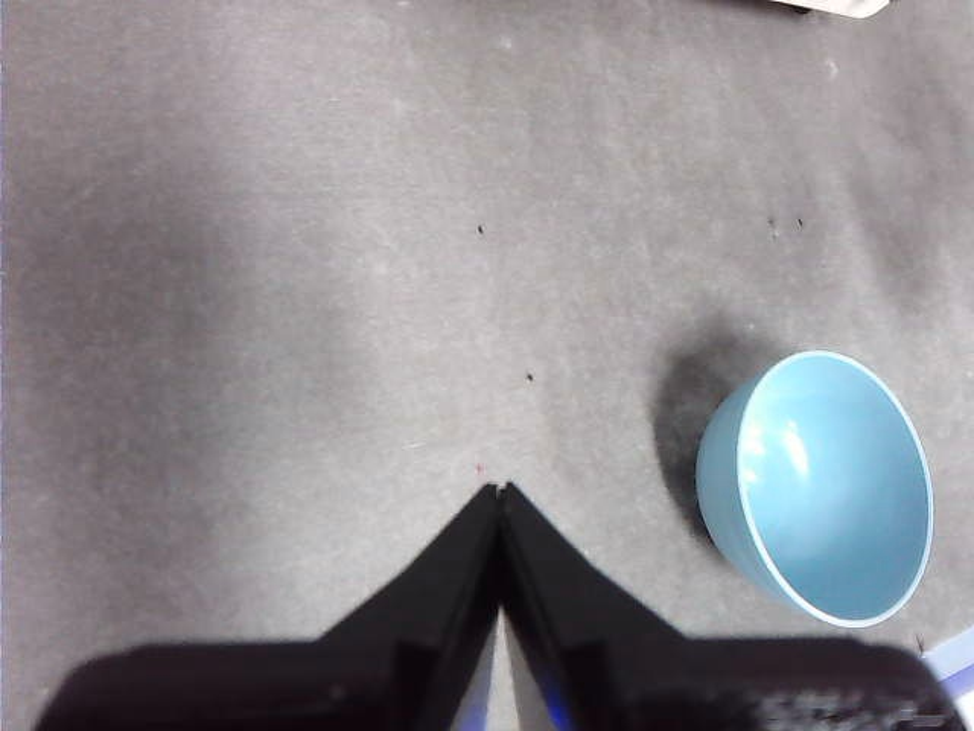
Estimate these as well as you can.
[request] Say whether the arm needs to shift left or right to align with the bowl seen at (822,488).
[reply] right
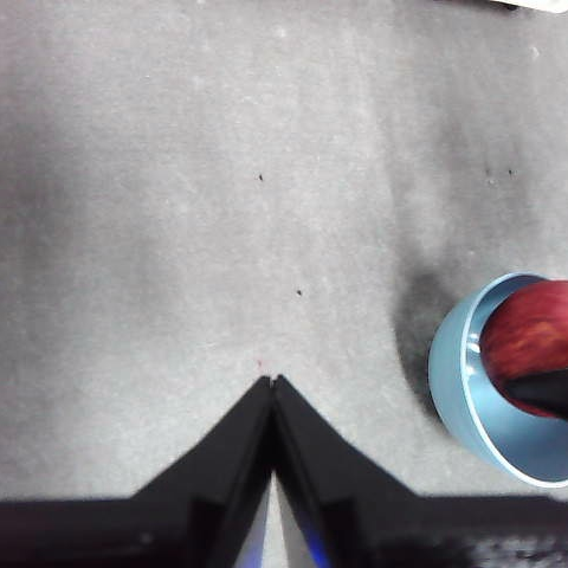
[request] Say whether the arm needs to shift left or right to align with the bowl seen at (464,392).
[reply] right
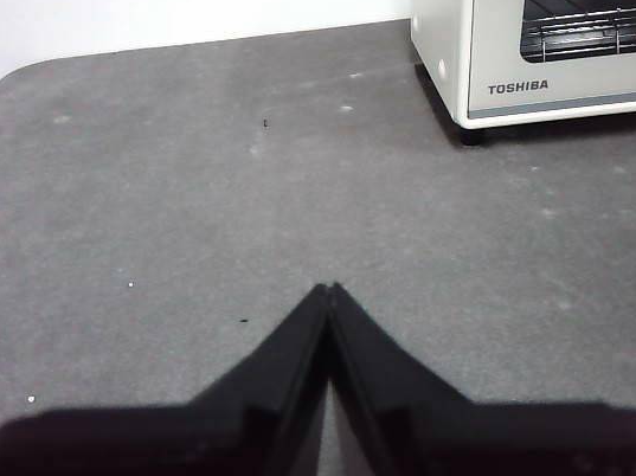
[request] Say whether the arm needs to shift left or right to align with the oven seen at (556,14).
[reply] right
